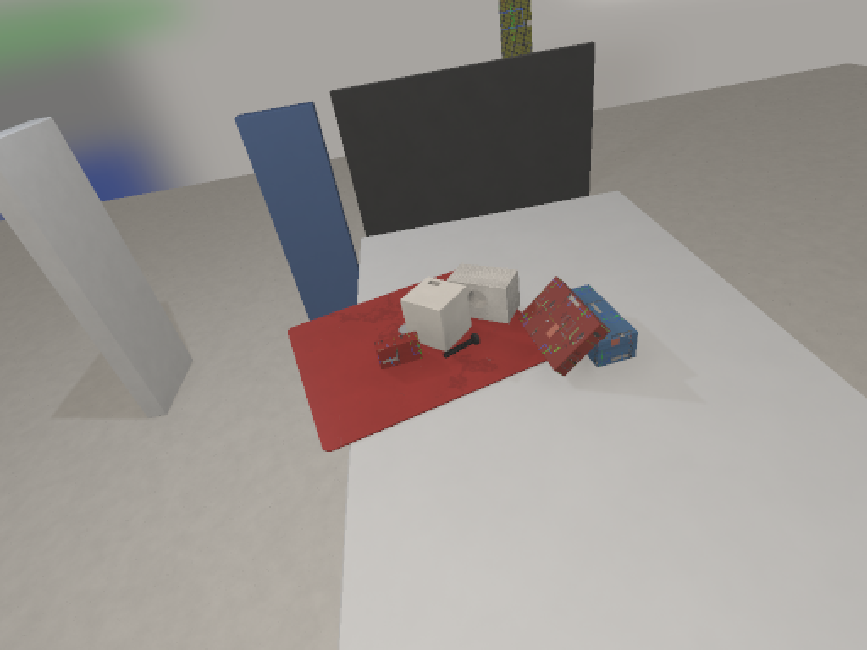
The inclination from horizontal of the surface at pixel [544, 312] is 42°.
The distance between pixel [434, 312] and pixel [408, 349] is 5.9 centimetres.
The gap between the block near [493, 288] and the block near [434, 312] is 1.2 centimetres.
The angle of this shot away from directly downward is 55°.
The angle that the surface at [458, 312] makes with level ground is 90°.
